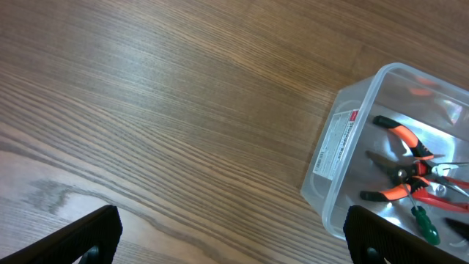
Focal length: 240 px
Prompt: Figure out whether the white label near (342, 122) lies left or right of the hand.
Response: right

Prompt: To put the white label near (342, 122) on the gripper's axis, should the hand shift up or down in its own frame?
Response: down

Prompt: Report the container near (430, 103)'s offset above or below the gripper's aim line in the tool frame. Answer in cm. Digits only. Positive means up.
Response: -3.9

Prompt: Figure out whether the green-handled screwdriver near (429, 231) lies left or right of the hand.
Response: right

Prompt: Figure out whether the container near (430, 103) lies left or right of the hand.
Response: right

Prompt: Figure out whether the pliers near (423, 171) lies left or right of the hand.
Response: right

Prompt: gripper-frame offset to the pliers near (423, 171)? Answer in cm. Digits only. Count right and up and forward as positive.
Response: [25.7, -11.5, 19.3]

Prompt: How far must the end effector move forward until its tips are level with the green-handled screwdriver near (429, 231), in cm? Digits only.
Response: 16.4

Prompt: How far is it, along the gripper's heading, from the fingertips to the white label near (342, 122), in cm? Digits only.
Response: 17.5

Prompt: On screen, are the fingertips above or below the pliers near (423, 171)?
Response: below

